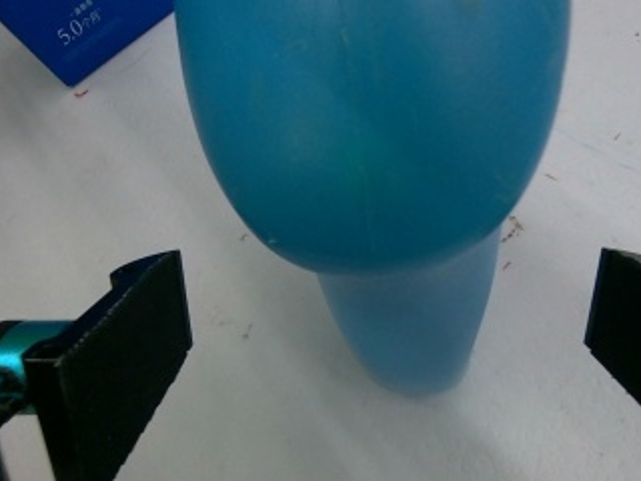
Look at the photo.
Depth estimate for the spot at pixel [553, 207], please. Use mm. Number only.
199
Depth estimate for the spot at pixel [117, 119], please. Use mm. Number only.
298
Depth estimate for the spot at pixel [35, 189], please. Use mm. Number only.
287
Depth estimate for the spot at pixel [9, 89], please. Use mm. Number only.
344
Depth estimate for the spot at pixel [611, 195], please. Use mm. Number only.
195
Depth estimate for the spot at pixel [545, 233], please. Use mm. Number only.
194
